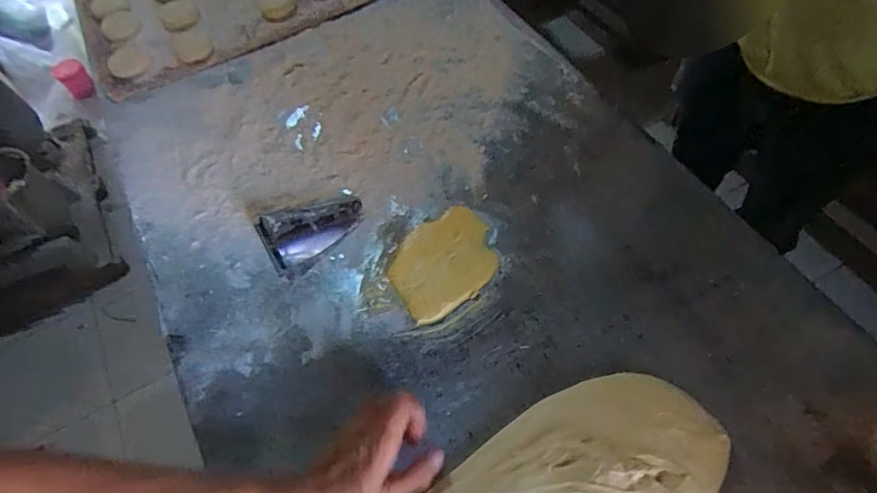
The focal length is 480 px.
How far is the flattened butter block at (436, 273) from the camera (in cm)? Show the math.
Endpoints: (395, 292), (487, 226)
Real size ≈ 12.9 cm
Size in the image = √((487 - 395)² + (292 - 226)²) = 113 px
Distance = focal length · real size / size in the image = 480 · 12.9 / 113 = 54.8 cm
